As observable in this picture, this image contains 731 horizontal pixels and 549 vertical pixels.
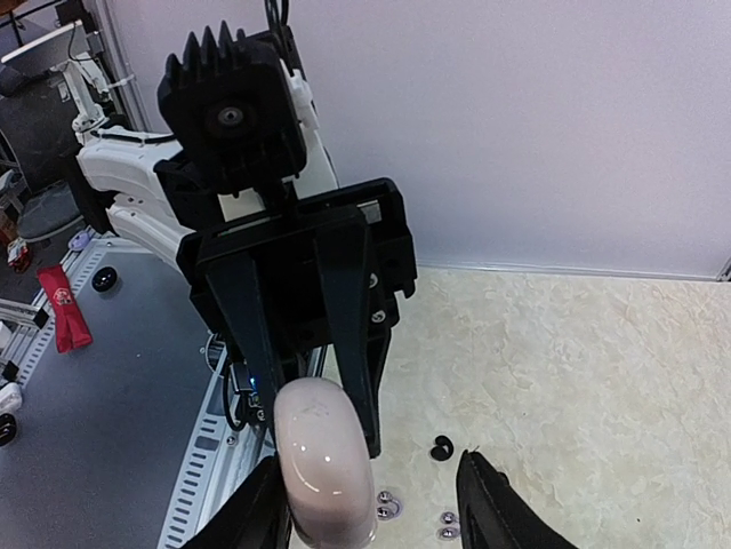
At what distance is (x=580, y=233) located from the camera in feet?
1.721

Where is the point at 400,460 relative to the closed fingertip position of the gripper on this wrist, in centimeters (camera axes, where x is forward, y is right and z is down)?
(27.4, 3.3, 13.9)

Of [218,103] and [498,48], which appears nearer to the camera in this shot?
[218,103]

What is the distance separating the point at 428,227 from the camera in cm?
55.6

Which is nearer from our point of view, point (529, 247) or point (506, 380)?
point (506, 380)

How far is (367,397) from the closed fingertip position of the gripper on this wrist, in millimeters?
25

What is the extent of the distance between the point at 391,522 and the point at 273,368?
0.298 meters

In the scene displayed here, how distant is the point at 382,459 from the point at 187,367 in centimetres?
26.9

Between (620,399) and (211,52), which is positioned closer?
(211,52)

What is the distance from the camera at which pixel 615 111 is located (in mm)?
386

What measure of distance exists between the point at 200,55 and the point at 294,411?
0.314ft

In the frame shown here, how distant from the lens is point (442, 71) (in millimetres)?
397

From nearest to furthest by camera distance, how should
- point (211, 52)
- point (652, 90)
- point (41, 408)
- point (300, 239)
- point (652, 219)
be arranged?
point (211, 52)
point (300, 239)
point (652, 90)
point (41, 408)
point (652, 219)

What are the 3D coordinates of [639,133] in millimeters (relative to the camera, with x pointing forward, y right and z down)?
(398, 353, -181)

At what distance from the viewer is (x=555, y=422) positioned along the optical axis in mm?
376

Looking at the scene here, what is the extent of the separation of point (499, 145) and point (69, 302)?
701 millimetres

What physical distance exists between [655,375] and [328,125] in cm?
53.0

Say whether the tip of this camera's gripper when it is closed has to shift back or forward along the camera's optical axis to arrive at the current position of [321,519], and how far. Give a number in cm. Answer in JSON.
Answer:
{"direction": "back", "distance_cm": 2.0}

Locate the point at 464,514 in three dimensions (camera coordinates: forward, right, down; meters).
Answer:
(0.084, 0.025, 0.061)

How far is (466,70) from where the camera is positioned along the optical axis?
392 millimetres

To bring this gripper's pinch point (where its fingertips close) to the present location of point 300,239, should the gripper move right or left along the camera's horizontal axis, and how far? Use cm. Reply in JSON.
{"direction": "left", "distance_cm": 2.6}

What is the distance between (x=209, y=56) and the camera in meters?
0.087

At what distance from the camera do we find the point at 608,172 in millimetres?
447

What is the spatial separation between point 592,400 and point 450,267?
0.878ft

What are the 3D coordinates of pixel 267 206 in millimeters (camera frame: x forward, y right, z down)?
(164, -43, -29)

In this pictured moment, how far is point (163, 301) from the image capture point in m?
0.535

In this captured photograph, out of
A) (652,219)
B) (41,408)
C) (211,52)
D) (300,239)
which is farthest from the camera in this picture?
(652,219)
